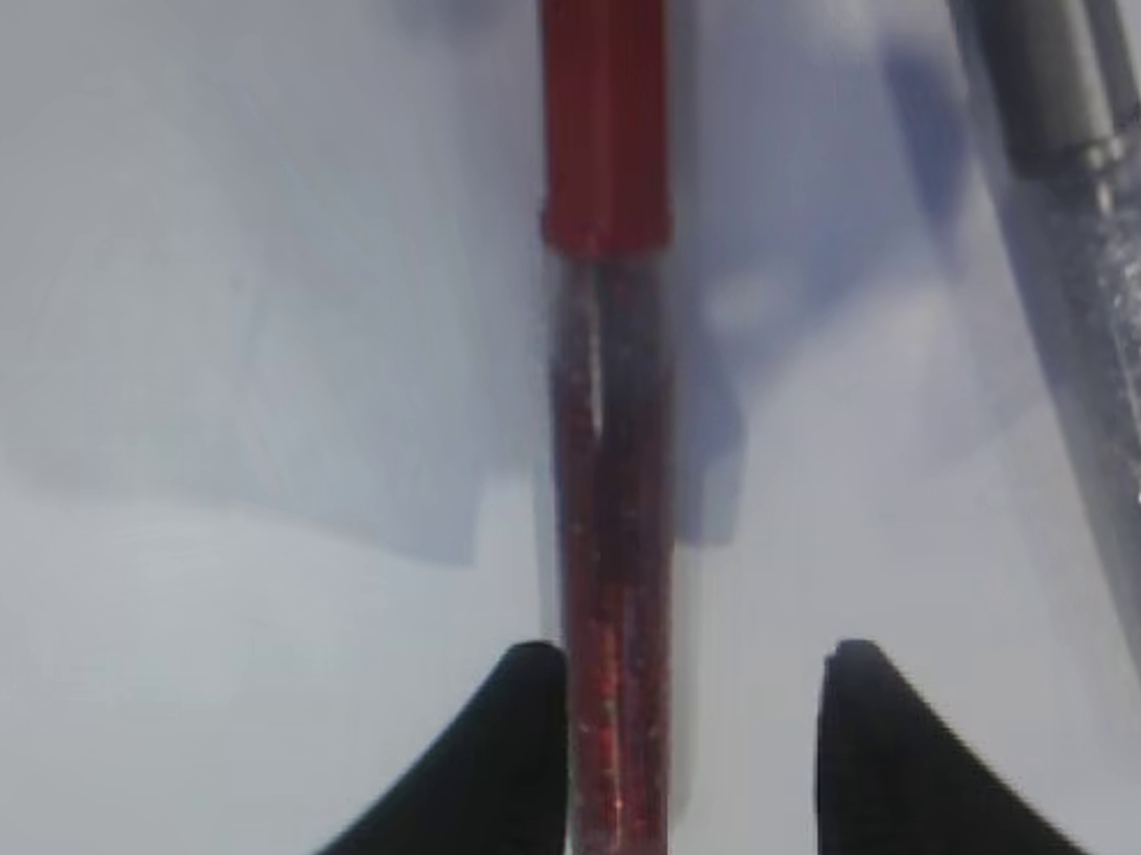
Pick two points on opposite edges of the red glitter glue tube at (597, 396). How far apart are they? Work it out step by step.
True size: about 1.3 cm
Opposite edges: (553, 397), (671, 396)
Apparent size = sqrt((671 - 553)^2 + (397 - 396)^2) = 118 px
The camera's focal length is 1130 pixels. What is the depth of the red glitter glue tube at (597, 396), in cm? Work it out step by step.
Distance from the camera = focal length * true size / apparent size = 1130 * 1.3 / 118 = 12.4 cm
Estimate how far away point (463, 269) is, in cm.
12.7
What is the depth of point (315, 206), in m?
0.123
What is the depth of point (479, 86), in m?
0.118
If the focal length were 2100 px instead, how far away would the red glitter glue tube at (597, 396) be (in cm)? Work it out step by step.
Distance from the camera = focal length * true size / apparent size = 2100 * 1.3 / 118 = 23.1 cm
